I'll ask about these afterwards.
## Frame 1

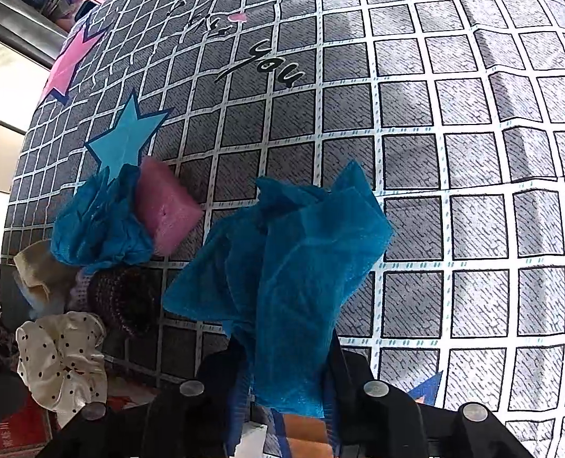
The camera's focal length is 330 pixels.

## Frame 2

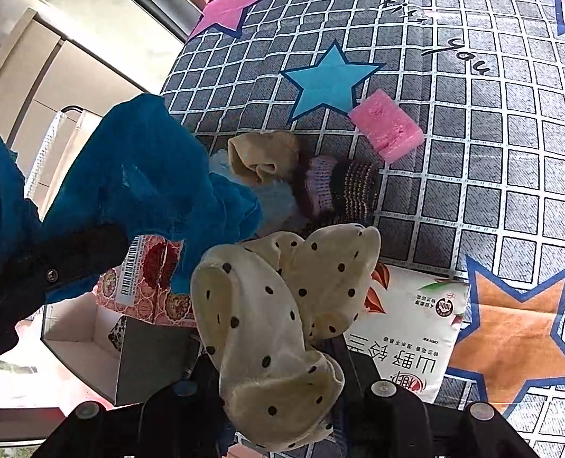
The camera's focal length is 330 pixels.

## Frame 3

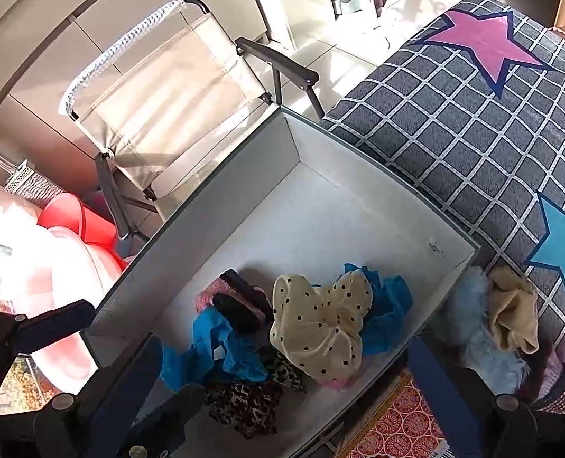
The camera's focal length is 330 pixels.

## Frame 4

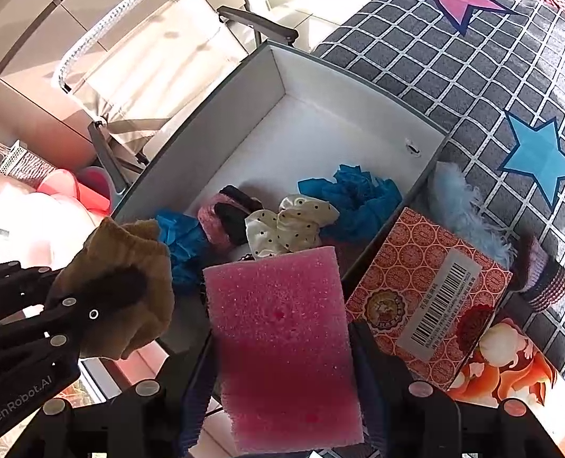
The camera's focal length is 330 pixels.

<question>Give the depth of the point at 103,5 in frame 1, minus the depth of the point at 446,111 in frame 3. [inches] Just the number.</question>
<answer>4.2</answer>
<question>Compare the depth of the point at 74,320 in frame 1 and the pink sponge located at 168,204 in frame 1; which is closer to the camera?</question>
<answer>point at 74,320 in frame 1</answer>
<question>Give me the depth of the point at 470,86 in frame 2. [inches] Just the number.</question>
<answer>11.2</answer>
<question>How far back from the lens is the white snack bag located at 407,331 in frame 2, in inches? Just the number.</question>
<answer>7.8</answer>
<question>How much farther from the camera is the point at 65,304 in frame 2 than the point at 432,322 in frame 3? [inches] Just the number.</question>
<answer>6.0</answer>
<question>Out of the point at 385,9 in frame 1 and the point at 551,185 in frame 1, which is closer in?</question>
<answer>point at 551,185 in frame 1</answer>
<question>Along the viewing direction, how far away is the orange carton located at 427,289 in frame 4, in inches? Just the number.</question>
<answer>6.2</answer>
